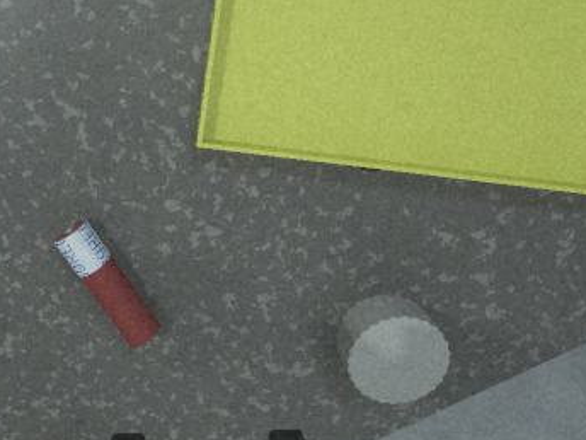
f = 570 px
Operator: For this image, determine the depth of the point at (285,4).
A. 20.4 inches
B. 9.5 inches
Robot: B
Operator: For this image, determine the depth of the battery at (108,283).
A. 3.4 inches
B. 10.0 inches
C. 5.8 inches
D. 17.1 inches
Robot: B
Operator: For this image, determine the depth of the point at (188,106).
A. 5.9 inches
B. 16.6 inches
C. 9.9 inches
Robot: C
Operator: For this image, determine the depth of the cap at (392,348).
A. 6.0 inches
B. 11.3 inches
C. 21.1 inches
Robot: B
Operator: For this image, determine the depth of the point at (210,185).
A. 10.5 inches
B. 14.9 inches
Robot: A
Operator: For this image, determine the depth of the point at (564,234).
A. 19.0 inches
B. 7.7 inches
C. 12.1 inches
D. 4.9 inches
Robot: C
